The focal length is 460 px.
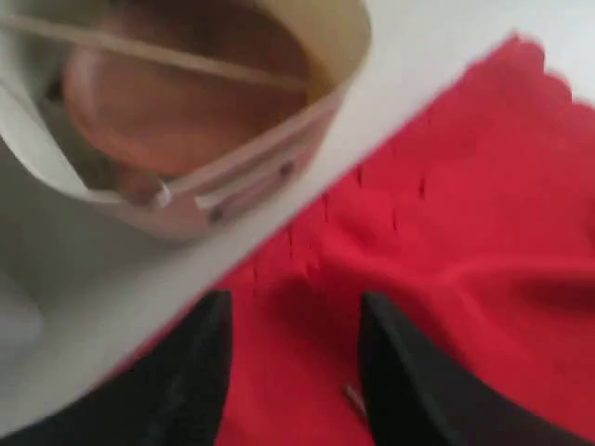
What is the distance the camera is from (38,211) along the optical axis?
326 mm

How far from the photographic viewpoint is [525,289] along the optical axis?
0.323 metres

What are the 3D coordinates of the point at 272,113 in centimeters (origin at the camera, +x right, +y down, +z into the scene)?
(-1.4, -5.5, 28.4)

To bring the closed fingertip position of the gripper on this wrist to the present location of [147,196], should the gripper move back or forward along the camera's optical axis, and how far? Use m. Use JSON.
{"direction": "forward", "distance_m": 0.063}

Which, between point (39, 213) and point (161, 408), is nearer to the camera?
point (161, 408)

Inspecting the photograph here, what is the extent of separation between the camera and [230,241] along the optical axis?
1.078 ft

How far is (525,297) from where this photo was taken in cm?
32.1

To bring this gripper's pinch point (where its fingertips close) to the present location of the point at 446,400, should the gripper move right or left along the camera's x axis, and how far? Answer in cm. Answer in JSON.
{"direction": "right", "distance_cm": 2.2}

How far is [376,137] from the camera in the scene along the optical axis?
364mm

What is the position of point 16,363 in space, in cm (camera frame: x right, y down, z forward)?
(-16.8, 9.7, 27.8)

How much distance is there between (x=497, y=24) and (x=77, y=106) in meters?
0.352

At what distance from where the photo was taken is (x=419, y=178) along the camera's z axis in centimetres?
33.9

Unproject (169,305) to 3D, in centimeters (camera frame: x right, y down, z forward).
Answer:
(-8.5, 6.9, 31.0)

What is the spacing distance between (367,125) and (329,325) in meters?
0.161

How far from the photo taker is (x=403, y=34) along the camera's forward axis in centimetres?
39.9

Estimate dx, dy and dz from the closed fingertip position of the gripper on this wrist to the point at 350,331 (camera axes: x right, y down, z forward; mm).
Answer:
(35, 53, 182)

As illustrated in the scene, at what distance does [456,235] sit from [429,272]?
0.114 feet

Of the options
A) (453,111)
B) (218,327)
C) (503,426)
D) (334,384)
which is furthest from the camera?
(453,111)

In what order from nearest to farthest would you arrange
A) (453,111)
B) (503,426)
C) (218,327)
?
(503,426), (218,327), (453,111)

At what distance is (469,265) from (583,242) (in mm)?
91

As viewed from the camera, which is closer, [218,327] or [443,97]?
[218,327]

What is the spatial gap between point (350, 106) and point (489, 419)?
0.327 meters

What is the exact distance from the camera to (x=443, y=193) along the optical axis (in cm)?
33.4

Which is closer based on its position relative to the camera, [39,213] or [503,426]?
[503,426]

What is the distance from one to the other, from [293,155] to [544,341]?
0.219 meters

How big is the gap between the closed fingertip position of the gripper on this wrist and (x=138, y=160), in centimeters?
17.4

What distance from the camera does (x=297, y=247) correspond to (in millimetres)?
326
